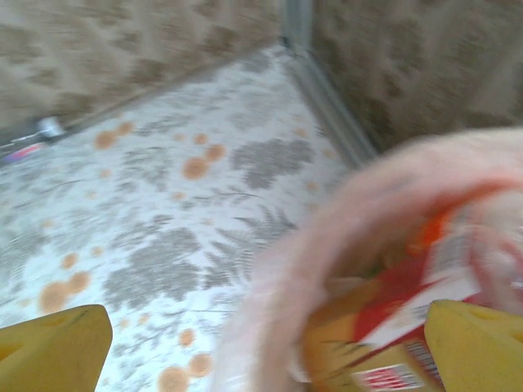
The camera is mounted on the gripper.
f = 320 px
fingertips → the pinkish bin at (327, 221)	0.08 metres
